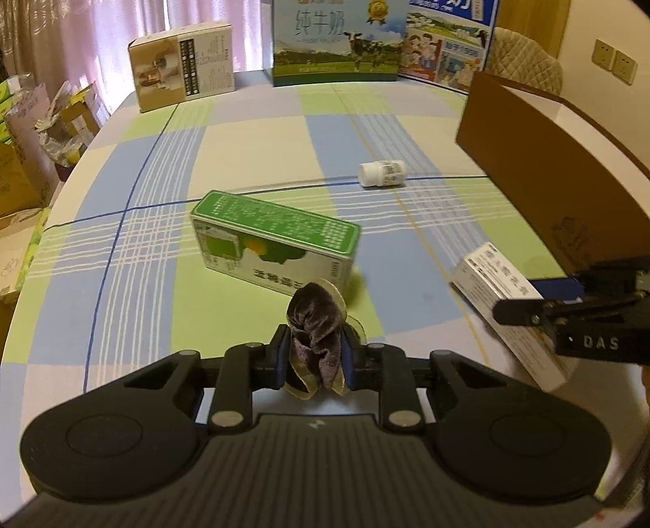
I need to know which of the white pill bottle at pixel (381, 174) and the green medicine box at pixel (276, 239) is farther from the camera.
When the white pill bottle at pixel (381, 174) and the green medicine box at pixel (276, 239) are compared by camera distance, the farther is the white pill bottle.
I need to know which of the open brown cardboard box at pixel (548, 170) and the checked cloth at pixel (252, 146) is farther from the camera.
When the open brown cardboard box at pixel (548, 170) and the checked cloth at pixel (252, 146) are compared by camera distance, the farther is the checked cloth.
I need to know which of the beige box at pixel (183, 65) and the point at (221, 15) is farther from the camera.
When the beige box at pixel (183, 65) and the point at (221, 15) are compared by camera distance, the farther is the point at (221, 15).
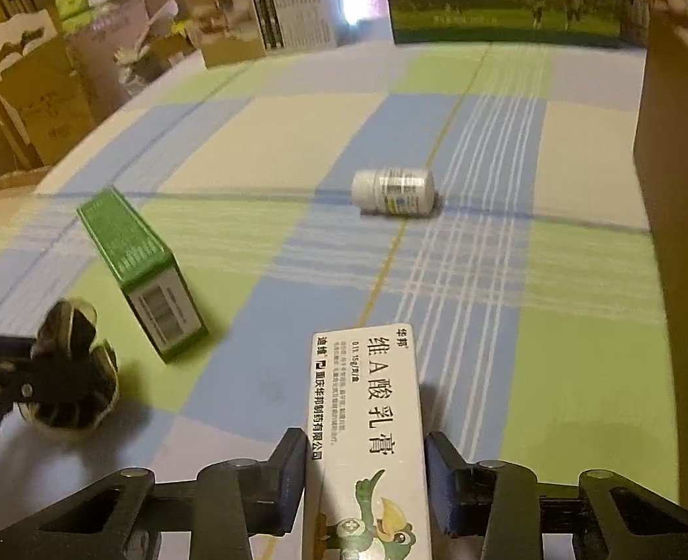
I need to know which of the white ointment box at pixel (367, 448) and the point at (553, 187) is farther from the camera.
When the white ointment box at pixel (367, 448) and the point at (553, 187) are compared by camera distance, the farther is the point at (553, 187).
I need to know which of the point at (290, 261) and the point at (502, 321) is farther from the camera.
When the point at (290, 261) and the point at (502, 321) are compared by camera distance, the farther is the point at (290, 261).
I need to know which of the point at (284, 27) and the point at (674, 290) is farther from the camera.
When the point at (284, 27) and the point at (674, 290) are compared by camera distance, the farther is the point at (284, 27).
